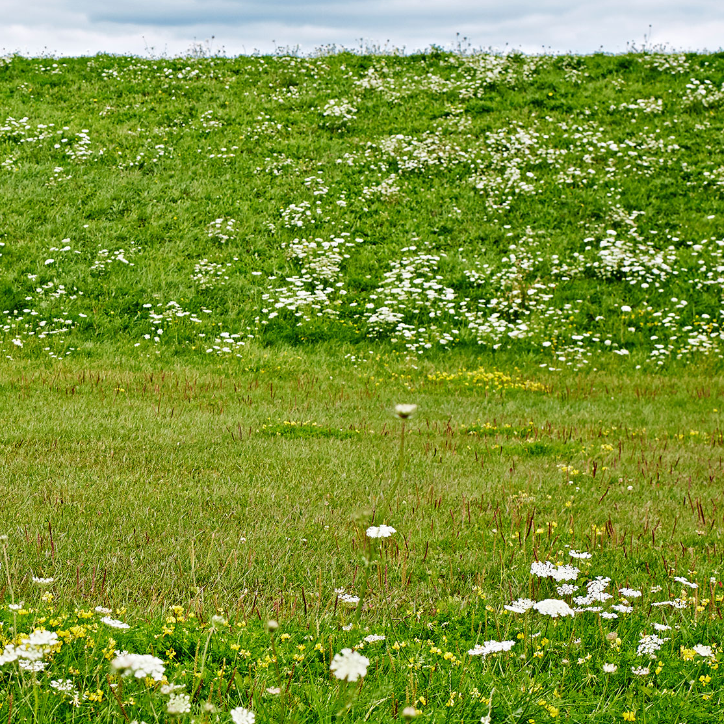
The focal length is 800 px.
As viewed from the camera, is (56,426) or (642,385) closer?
(56,426)

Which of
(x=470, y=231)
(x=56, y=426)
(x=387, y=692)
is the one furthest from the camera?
(x=470, y=231)

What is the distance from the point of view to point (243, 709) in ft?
10.2

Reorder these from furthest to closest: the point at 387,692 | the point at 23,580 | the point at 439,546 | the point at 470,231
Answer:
the point at 470,231, the point at 439,546, the point at 23,580, the point at 387,692

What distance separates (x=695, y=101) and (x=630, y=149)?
4.15 metres

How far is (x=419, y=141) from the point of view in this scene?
24.5m

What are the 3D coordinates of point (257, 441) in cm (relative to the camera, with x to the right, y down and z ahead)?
(-128, 98, 990)

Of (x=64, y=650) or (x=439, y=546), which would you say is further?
(x=439, y=546)

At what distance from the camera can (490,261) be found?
19.6 m

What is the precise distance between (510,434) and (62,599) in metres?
7.12

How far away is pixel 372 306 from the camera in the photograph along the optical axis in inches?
694

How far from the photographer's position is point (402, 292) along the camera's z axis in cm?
1816

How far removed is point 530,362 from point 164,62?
68.8 feet

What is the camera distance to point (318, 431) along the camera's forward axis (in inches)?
417

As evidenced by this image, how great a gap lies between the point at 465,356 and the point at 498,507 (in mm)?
8630

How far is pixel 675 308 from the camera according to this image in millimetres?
17899

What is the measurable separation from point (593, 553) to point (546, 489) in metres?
1.91

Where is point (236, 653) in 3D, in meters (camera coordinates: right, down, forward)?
(-0.65, 1.52, 4.23)

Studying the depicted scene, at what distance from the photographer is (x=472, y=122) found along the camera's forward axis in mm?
25385

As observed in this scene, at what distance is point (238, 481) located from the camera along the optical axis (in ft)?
26.9

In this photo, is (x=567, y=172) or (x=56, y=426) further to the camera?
(x=567, y=172)

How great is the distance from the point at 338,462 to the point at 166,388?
488 cm

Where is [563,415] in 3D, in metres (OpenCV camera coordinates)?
(3.10, 0.82, 12.46)
